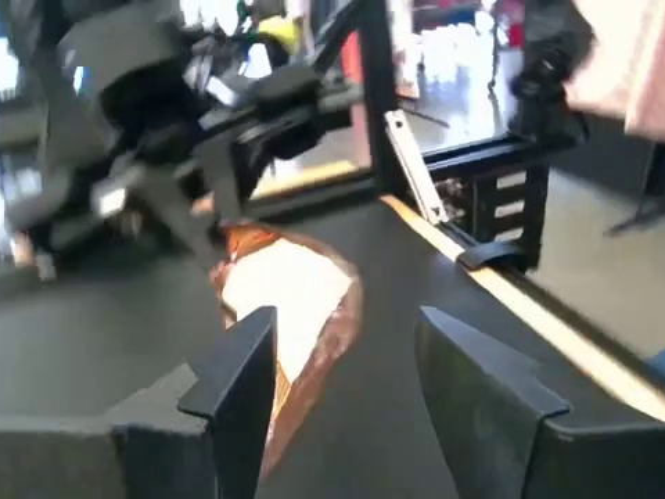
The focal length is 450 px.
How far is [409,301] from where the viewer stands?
38.6 centimetres

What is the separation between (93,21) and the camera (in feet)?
0.65

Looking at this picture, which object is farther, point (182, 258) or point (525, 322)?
point (182, 258)

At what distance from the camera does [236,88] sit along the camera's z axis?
25.5 centimetres

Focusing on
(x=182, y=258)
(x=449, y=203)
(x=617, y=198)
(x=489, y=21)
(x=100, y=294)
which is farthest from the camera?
(x=489, y=21)

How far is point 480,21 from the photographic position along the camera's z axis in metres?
4.58

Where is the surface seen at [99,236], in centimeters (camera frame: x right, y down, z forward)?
(-13.7, -0.8, 25.5)

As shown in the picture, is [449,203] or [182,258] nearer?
[182,258]

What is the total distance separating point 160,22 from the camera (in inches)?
8.12

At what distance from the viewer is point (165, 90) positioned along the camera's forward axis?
0.757 ft

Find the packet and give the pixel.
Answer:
(283, 298)

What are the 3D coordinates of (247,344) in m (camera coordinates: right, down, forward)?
(-0.016, 0.017, 0.081)

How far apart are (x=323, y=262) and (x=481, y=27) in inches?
202.60

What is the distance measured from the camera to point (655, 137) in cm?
197.4

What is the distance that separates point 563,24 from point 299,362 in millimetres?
582

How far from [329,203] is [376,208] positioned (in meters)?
0.06

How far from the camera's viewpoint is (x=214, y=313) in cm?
40.9

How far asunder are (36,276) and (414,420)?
1.515 feet
